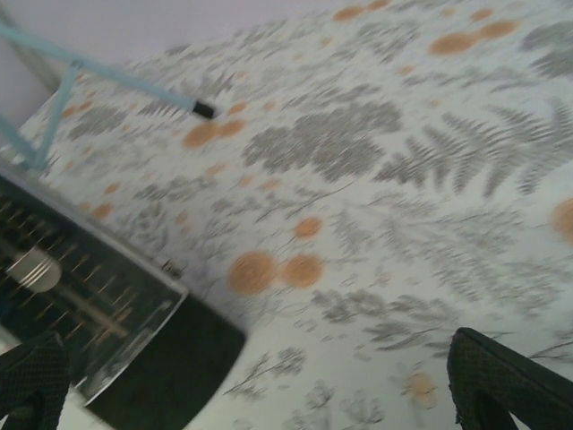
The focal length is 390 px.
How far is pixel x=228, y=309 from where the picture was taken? 27.3 cm
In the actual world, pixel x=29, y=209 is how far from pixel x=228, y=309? 14.4 cm
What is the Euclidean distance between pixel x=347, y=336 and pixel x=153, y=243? 20.1 cm
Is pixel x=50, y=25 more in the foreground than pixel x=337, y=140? nope
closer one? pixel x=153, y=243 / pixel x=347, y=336 pixel x=347, y=336
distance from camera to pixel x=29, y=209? 20.6 cm
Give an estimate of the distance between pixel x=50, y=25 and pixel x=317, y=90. 60.6 cm
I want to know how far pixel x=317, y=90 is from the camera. 42.2 cm
